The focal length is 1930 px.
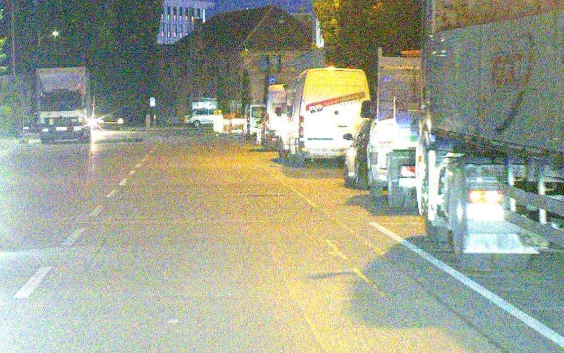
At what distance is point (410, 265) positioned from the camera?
1826 cm

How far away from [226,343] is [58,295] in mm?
3296

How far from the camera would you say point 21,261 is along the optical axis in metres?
18.7

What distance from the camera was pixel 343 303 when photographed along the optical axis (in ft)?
49.4

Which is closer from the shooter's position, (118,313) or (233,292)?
(118,313)

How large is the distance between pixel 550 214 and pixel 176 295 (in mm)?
3772

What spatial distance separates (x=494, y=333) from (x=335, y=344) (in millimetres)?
1245

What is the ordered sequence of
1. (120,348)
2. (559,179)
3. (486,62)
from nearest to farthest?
(120,348) < (559,179) < (486,62)

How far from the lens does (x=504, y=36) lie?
17.1m

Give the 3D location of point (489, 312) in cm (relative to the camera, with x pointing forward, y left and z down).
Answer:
(1445, -154, 100)

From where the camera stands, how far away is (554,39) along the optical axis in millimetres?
14663

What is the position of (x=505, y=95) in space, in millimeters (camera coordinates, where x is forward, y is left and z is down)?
(17017, -1965, -706)

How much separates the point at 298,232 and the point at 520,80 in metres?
7.25

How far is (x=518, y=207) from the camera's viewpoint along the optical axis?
1758cm

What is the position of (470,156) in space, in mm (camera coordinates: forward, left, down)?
(20959, -2038, -214)

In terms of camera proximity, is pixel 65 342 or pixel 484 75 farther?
pixel 484 75

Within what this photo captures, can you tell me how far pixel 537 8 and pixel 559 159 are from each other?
7.90 ft

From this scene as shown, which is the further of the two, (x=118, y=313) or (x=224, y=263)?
(x=224, y=263)

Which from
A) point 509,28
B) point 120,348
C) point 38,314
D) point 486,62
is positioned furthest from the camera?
point 486,62

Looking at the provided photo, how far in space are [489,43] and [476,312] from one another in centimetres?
412

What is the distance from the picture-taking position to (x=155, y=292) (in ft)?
51.2

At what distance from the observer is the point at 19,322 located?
13.5 meters

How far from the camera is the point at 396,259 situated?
1901cm
